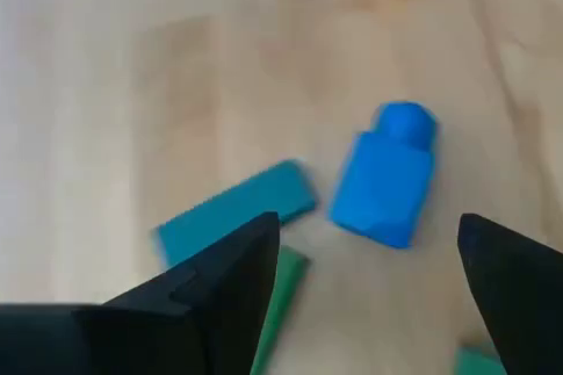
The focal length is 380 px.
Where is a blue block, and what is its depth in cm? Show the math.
Pixel: (383, 188)
Endpoints: (366, 236), (415, 103)
Apparent span = √((415 − 366)² + (236 − 103)²) = 142 px
Physical span ≈ 5.6 cm
Distance = focal length × physical span / apparent span = 380 × 5.6 / 142 = 15.0 cm
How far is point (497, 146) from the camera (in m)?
0.17
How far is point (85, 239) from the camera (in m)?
0.19
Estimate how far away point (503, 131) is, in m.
0.17
